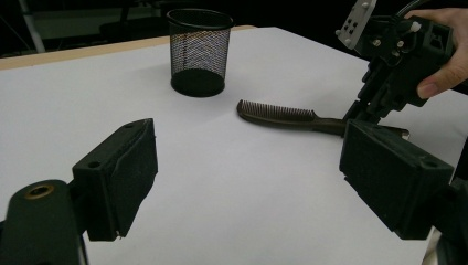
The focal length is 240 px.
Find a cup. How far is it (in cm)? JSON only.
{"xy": [200, 27], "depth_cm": 28.2}
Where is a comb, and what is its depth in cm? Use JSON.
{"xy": [264, 114], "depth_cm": 31.6}
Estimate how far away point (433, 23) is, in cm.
21.7
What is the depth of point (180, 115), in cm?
30.7
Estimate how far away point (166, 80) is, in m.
0.374
